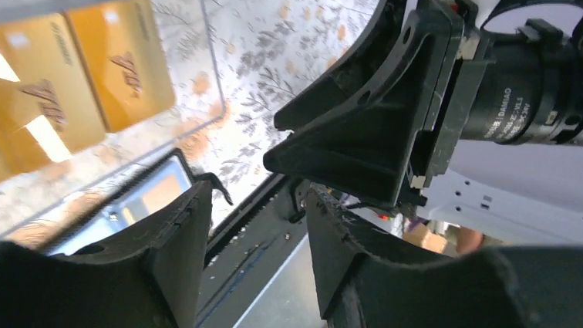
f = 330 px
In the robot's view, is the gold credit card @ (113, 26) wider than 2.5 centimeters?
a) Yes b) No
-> a
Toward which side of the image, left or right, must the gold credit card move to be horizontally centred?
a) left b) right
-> b
